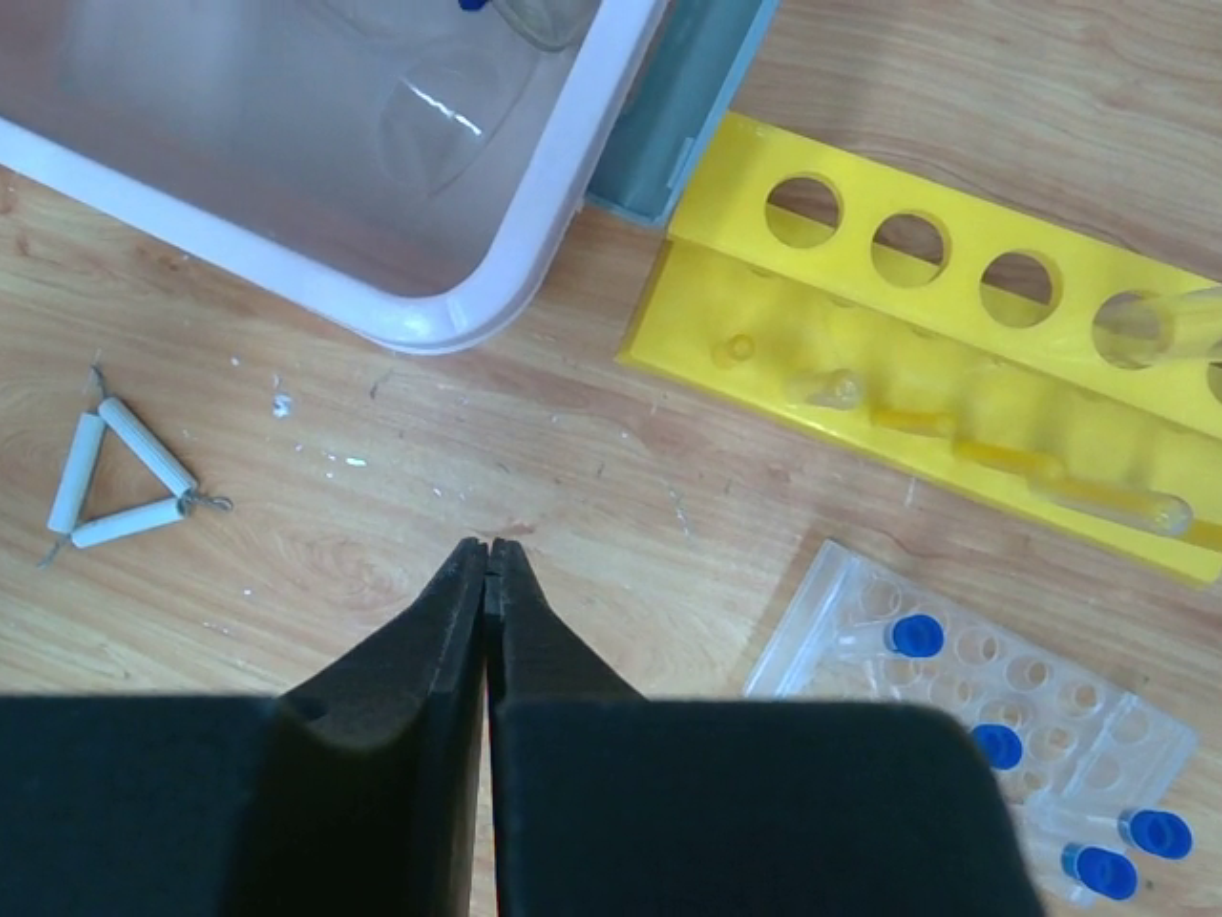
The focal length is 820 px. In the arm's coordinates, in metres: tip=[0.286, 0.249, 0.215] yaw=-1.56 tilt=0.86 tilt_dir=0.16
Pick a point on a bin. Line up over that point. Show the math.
Bin: at (522, 211)
Where the gripper would land: (589, 493)
Error right in the image ~ -0.003 m
Error up in the image ~ 0.076 m
Image right, in the arm's axes = (cos(yaw), sin(yaw)) = (cos(-1.56), sin(-1.56)) = (0.011, -1.000)
Image up, in the arm's axes = (-sin(yaw), cos(yaw)) = (1.000, 0.011)
Move = error right * image right + error up * image up = -0.003 * (0.011, -1.000) + 0.076 * (1.000, 0.011) = (0.076, 0.004) m
Goal = tip + move = (0.286, 0.249) + (0.076, 0.004) = (0.362, 0.253) m
Distance to move = sqrt(0.076**2 + 0.004**2) = 0.076 m
Already lined up (within 0.02 m)? 0.076 >= 0.02, so no
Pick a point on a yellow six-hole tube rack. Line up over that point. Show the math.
Yellow six-hole tube rack: at (1039, 411)
Where the gripper would land: (589, 493)
Error right in the image ~ 0.166 m
Error up in the image ~ 0.034 m
Image right, in the arm's axes = (cos(yaw), sin(yaw)) = (cos(-1.56), sin(-1.56)) = (0.011, -1.000)
Image up, in the arm's axes = (-sin(yaw), cos(yaw)) = (1.000, 0.011)
Move = error right * image right + error up * image up = 0.166 * (0.011, -1.000) + 0.034 * (1.000, 0.011) = (0.036, -0.166) m
Goal = tip + move = (0.286, 0.249) + (0.036, -0.166) = (0.322, 0.083) m
Distance to move = sqrt(0.036**2 + (-0.166)**2) = 0.170 m
Already lined up (within 0.02 m)? 0.170 >= 0.02, so no
